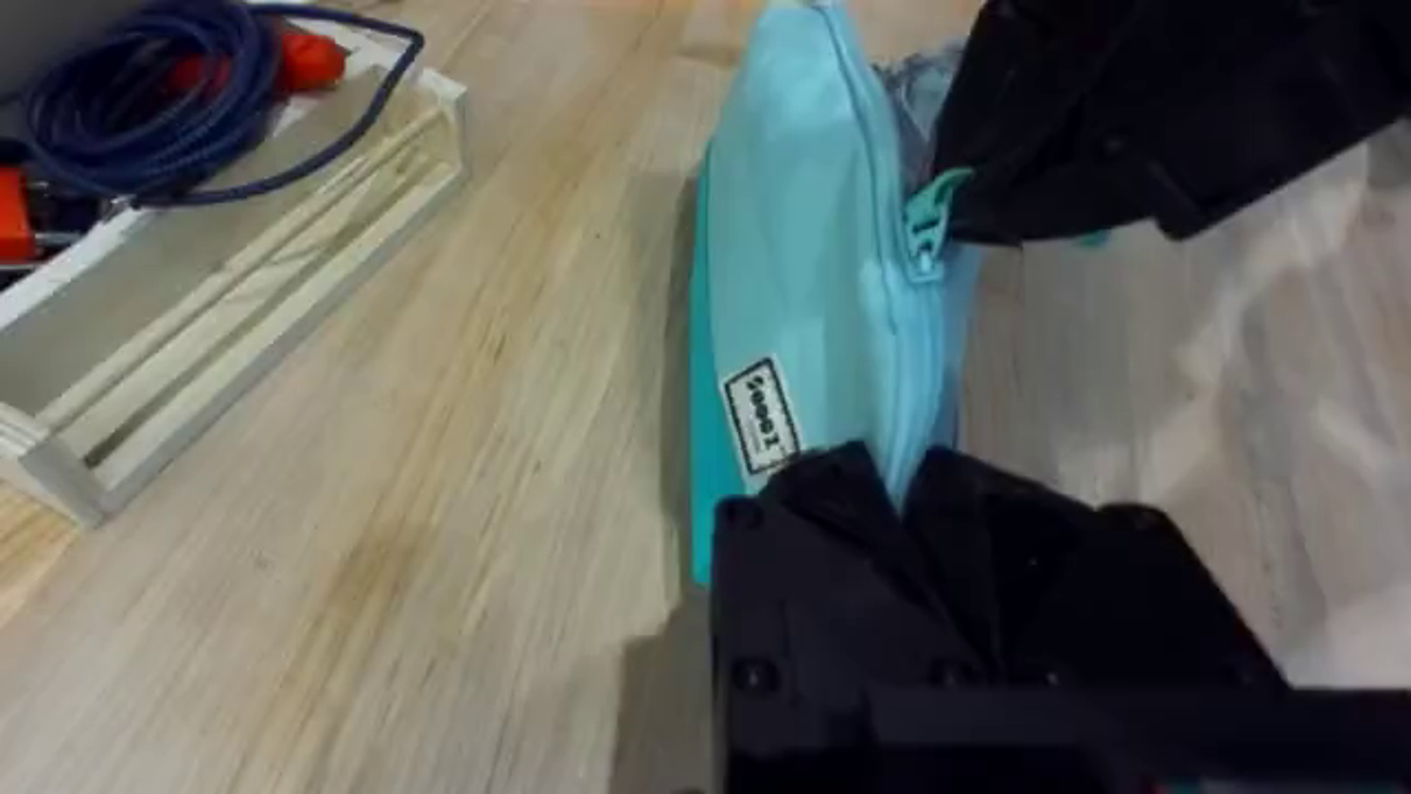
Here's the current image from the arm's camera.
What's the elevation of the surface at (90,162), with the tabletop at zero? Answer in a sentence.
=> Its height is 4.6 centimeters.
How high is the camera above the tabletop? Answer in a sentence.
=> The camera is at 23.3 centimeters.
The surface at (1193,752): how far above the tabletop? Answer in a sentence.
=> Its height is 16.7 centimeters.
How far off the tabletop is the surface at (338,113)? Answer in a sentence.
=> Its height is 3.8 centimeters.
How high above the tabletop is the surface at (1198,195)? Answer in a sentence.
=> It's 14.1 centimeters up.
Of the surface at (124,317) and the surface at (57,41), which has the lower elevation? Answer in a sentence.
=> It's the surface at (124,317).
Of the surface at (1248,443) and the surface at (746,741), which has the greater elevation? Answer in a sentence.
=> The surface at (746,741) is higher.
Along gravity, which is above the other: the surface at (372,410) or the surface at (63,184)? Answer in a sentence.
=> The surface at (63,184) is higher.
